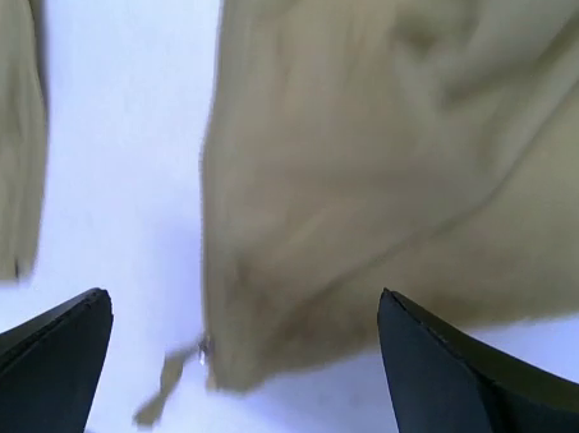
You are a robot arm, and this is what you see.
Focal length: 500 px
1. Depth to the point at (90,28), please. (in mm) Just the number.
232
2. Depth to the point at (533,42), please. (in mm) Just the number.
180
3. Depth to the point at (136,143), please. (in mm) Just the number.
239
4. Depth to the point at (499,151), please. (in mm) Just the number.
191
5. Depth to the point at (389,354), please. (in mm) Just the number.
139
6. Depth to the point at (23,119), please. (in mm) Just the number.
249
